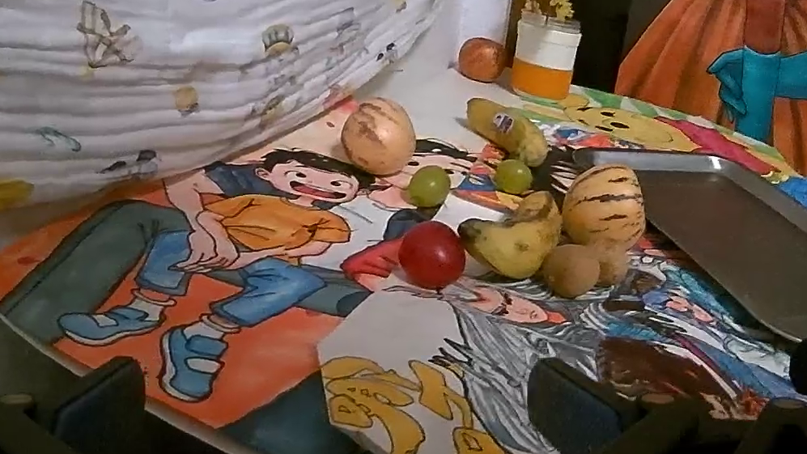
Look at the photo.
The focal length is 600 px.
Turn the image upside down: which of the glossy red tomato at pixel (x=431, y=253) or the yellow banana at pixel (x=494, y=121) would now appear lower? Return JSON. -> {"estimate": "the yellow banana"}
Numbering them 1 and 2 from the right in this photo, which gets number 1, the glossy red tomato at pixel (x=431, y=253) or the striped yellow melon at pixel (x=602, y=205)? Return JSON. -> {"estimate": "the striped yellow melon"}
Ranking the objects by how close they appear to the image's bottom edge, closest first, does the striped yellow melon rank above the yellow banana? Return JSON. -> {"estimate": "yes"}
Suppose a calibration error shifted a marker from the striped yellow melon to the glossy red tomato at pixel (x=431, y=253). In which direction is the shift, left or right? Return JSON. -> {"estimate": "left"}
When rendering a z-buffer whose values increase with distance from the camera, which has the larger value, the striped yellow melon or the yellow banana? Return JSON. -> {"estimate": "the yellow banana"}
